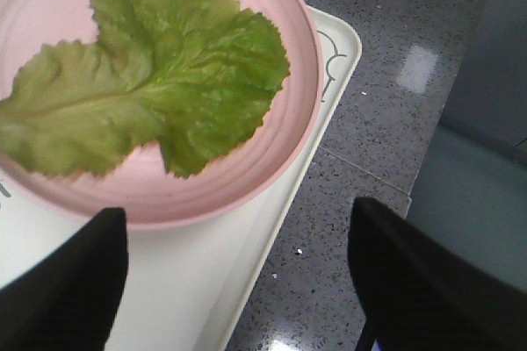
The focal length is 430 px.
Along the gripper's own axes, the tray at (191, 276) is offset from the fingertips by 2.7 cm left, 13.4 cm down and 13.4 cm forward.
